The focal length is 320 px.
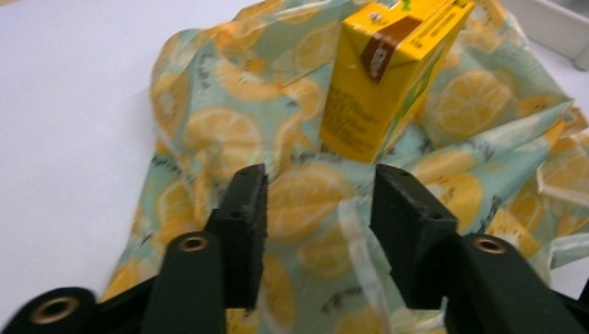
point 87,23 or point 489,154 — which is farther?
point 87,23

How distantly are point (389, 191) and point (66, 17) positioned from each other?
359 millimetres

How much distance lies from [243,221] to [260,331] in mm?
109

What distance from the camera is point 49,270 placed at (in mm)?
185

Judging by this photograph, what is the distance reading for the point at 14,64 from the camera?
26.9 centimetres

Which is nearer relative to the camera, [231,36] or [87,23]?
[231,36]

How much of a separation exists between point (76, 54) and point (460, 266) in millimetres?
333

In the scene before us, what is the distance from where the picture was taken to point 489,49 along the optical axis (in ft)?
0.727

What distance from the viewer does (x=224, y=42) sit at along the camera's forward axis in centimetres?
21.6

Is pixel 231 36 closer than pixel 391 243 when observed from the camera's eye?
No

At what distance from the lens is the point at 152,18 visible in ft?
1.031

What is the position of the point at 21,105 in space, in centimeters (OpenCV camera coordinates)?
(-21.1, -4.8, 24.7)

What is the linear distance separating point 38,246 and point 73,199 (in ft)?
0.111

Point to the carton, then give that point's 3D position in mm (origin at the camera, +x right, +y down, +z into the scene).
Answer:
(394,66), at (45, -46, 147)

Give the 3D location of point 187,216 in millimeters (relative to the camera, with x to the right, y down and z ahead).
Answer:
(-65, 30, 196)

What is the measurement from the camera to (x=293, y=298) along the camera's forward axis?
144 millimetres

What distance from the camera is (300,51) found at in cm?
24.5

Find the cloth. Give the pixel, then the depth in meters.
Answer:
(222,133), 0.172 meters

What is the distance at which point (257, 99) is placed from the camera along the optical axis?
186 millimetres
